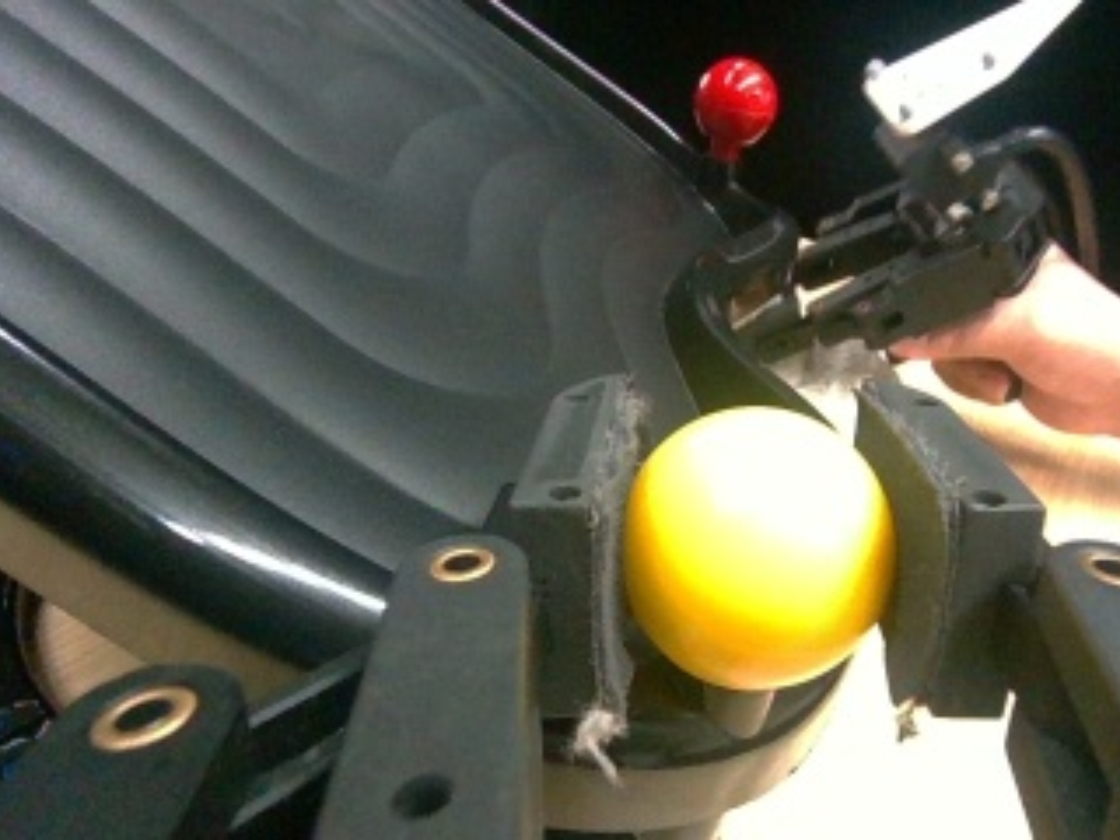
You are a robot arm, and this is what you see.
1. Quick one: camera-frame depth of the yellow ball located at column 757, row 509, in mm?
86 millimetres
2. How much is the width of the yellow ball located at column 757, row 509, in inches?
1.2 inches
